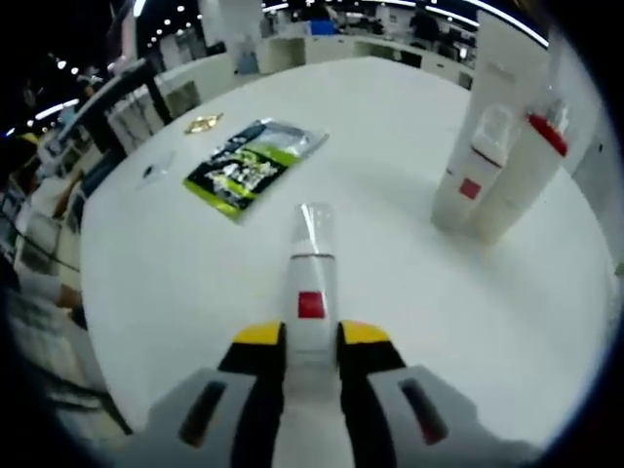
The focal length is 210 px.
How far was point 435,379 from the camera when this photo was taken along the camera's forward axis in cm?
4.9

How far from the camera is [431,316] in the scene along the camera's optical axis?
0.410ft

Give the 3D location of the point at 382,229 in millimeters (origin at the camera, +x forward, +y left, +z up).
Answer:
(167, -60, 3)

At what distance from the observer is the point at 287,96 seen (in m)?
0.334

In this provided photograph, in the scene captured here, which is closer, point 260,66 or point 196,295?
point 196,295

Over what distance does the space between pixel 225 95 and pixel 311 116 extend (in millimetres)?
277

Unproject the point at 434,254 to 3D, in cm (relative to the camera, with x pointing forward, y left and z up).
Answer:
(15.1, -10.3, -1.9)

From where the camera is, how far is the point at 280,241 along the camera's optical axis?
6.52 inches

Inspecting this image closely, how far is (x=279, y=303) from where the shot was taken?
13.9 centimetres

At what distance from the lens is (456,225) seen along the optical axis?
14.6 centimetres

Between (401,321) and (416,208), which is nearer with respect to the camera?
(401,321)

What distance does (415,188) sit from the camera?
0.191m

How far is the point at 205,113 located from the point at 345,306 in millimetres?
429

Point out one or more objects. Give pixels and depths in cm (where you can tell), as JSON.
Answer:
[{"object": "red square label", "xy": [311, 306], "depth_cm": 10.4}, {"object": "upright white bottles", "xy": [492, 171]}]

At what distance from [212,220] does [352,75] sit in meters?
0.515

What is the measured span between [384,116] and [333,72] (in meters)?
0.306

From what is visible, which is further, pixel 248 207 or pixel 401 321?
pixel 248 207

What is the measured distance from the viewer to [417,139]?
242 mm
